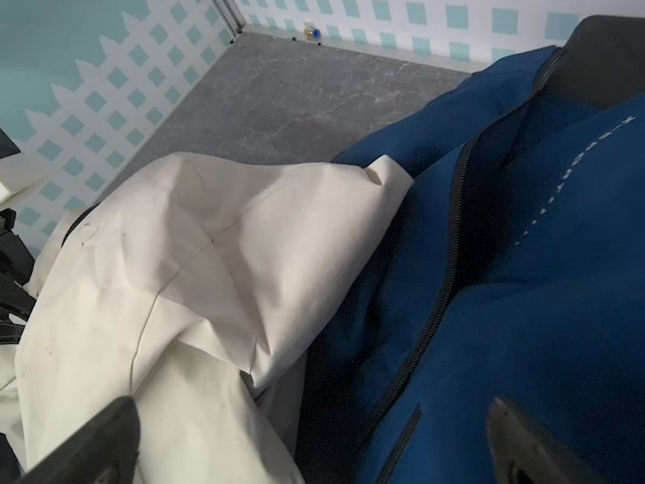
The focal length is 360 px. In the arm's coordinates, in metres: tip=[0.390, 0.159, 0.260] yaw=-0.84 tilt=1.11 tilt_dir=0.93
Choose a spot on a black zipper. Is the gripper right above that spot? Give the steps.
Black zipper: pixel (415, 416)
Spot straight below the gripper: (391, 453)
Gap right in the image ≈ 0.014 m
Gap up in the image ≈ 0.013 m
Image right, in the arm's axes = (cos(yaw), sin(yaw)) = (cos(-0.84), sin(-0.84)) = (0.667, -0.745)
Image up, in the arm's axes = (-sin(yaw), cos(yaw)) = (0.745, 0.667)
Move = gap right × image right + gap up × image up = 0.014 × (0.667, -0.745) + 0.013 × (0.745, 0.667) = (0.019, -0.002) m
Target = tip + move = (0.390, 0.159) + (0.019, -0.002) = (0.409, 0.157) m
Length of the move = √(0.019² + (-0.002)²) = 0.019 m
Lined up (within 0.02 m)? 0.019 < 0.02, so yes
